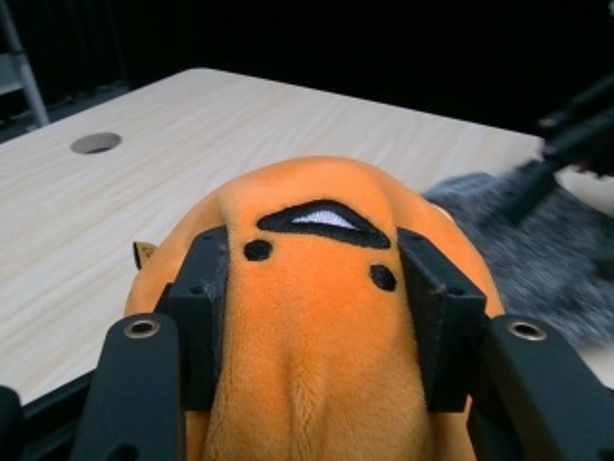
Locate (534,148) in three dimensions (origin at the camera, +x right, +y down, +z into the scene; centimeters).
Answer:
(21.7, -7.9, 41.9)

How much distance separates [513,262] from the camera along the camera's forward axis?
0.262m

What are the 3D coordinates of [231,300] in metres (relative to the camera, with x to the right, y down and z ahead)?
(-0.016, 0.014, 0.084)

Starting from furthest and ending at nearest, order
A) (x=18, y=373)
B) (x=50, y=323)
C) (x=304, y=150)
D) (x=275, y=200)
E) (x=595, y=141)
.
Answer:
(x=304, y=150), (x=595, y=141), (x=50, y=323), (x=18, y=373), (x=275, y=200)

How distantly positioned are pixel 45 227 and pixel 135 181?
0.269 feet

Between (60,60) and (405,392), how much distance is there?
214.9 centimetres

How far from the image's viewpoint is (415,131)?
443 millimetres

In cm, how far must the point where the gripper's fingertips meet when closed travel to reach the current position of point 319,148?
30.5

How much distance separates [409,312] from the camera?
0.088m

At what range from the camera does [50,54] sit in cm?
169.8

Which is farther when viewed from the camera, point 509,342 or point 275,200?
point 275,200

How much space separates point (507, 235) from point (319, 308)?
0.778ft

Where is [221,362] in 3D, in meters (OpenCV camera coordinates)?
(-0.016, 0.025, 0.078)

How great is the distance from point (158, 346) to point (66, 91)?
7.091ft

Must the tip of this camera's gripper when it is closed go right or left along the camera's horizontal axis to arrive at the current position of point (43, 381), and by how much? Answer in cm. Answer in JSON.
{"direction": "left", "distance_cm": 13.4}

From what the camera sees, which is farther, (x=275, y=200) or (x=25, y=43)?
(x=25, y=43)

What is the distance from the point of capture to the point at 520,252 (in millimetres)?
272

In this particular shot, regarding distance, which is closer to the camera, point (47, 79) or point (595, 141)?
point (595, 141)

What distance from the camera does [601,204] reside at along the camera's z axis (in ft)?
1.128

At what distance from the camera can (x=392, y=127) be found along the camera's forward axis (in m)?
0.448

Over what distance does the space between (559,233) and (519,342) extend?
9.83 inches

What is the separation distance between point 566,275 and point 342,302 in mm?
210

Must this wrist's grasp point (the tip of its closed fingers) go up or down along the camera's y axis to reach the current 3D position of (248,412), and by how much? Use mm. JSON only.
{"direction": "down", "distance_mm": 25}

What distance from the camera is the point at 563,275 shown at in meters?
0.246

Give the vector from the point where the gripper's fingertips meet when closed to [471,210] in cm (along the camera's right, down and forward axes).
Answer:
(11.2, -2.1, 18.0)

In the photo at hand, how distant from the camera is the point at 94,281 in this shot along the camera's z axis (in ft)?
0.837

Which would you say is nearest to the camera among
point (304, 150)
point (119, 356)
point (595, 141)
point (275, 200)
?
point (119, 356)
